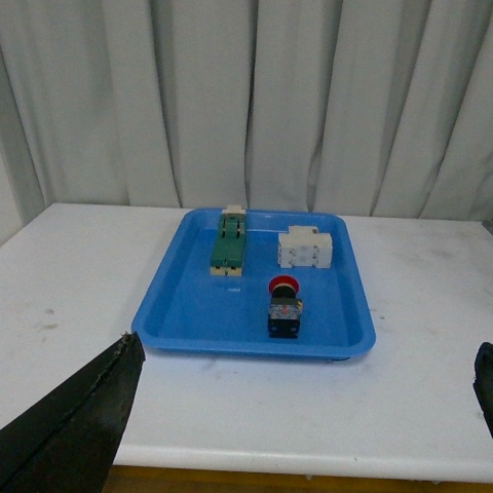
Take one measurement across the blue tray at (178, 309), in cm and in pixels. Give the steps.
Real span ~ 26.4 cm
Edges: (155, 276), (362, 290)
Apparent span = sqrt((362 - 155)**2 + (290 - 276)**2) = 207 px
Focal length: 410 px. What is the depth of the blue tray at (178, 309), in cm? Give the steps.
Depth = focal length * real span / apparent span = 410 * 26.4 / 207 = 52.3 cm
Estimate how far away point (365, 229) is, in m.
0.717
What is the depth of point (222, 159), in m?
0.691
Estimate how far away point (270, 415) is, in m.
0.391
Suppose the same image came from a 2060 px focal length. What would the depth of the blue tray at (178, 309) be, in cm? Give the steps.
Depth = focal length * real span / apparent span = 2060 * 26.4 / 207 = 262.7 cm
